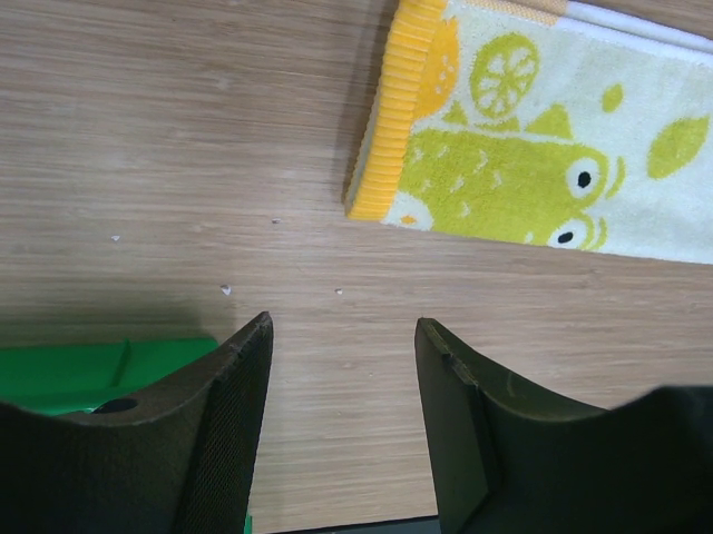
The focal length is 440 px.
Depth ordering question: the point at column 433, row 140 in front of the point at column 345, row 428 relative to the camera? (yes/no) yes
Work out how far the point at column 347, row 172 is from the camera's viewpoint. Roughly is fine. 23 cm
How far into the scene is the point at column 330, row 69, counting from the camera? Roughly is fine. 20 cm
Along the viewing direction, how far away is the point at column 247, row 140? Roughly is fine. 21 cm
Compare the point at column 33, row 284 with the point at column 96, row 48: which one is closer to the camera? the point at column 96, row 48
